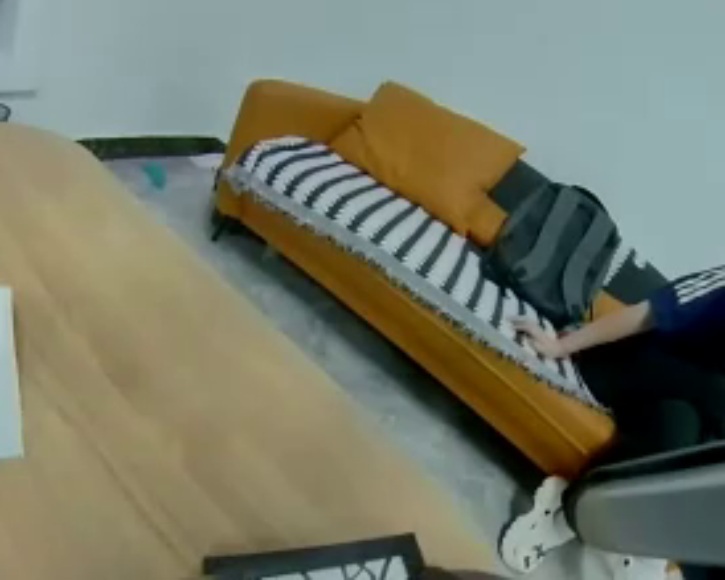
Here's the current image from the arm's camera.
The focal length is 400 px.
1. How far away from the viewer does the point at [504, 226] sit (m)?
1.158
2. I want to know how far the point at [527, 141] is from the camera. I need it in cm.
131.4
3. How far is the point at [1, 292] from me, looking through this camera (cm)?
22.0
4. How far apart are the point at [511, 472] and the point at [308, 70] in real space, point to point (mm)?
1675
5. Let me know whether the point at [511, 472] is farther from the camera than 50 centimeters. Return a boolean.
true
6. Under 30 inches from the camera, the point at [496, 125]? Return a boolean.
false
